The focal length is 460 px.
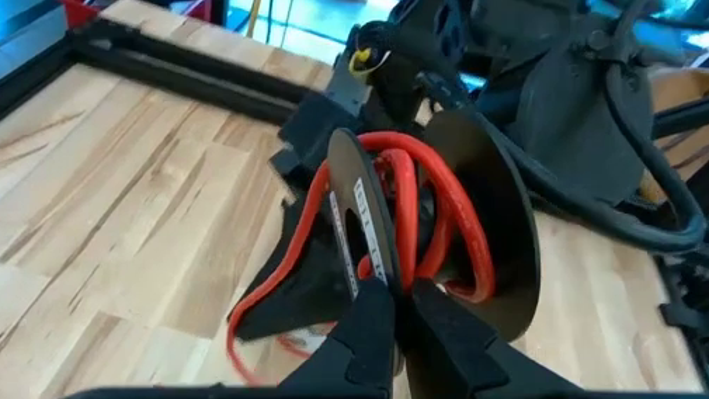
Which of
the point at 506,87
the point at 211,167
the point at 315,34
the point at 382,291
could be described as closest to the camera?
the point at 382,291

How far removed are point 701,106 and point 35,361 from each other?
615 millimetres

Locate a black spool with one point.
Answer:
(435, 207)

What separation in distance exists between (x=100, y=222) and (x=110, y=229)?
0.037 ft

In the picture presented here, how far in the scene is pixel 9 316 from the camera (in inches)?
12.19

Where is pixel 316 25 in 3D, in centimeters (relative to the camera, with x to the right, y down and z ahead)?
(-21.8, -99.2, 265.3)

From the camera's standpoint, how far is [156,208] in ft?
1.350

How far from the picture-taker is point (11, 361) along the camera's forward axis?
29.0 cm

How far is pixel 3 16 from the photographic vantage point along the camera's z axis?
2.060 meters

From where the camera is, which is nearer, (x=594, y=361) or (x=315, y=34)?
(x=594, y=361)

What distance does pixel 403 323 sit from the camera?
9.0 centimetres

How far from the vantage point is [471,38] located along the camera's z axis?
0.830 feet

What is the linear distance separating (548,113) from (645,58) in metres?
0.053

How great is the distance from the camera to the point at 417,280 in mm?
100

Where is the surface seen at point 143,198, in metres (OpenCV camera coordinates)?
(-0.194, 0.000, 0.415)

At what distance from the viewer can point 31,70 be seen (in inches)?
18.80

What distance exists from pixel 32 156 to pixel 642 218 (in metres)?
0.687

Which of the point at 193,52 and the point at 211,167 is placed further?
the point at 193,52
